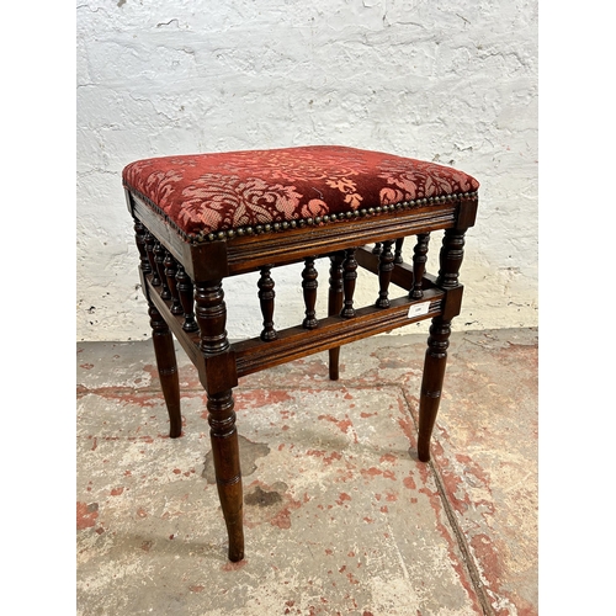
Is the spot at pixel column 447, row 421 farther from the camera than the turned wooden leg located at column 222, row 408, or is it the other way around? Return JSON.

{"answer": "spot at pixel column 447, row 421"}

I'm wondering how far the turned wooden leg located at column 222, row 408 is from the floral upholstered cushion located at column 285, row 185. Use cm. Return JSON.

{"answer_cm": 31}

What is the Euclidean distance between the spot at pixel column 283, row 495 and the spot at pixel column 133, row 418, in cm? Return JSON.

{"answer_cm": 39}

Depth reading at the floral upholstered cushion located at column 285, row 185, in cm? Return JSON.

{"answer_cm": 85}

What's the z-distance of the spot at pixel column 133, row 418 from the camera, in cm? Return JSON.

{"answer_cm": 135}

Estimate how far from the lens the spot at pixel column 283, row 495 is. Use cm. Return JSON.

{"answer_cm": 114}

Give me the depth of the spot at pixel column 247, row 419. Use cm. Return JSON.

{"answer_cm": 135}

